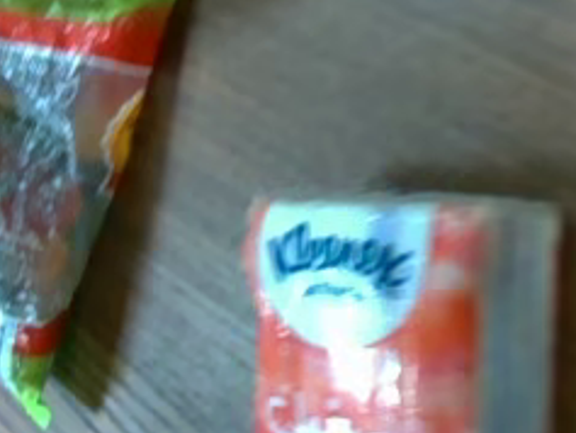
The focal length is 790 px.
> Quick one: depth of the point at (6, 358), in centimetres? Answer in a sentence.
It's about 20.6 cm away.
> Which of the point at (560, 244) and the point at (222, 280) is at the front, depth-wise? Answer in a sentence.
The closer one is the point at (560, 244).
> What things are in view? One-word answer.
Packages
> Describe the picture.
A blurry close-up shows a red and white Kleenex pack and part of a shiny, partly clear wrapper with red and green bands on a brown wood-grain surface.
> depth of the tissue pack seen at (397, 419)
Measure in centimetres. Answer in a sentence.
The camera is 12.0 cm from the tissue pack seen at (397, 419).
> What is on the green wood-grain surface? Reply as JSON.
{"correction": "the surface is brown, not green", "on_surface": ["Kleenex pack", "partly clear wrapper with red and green bands"]}
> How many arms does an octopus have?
An octopus has eight arms.
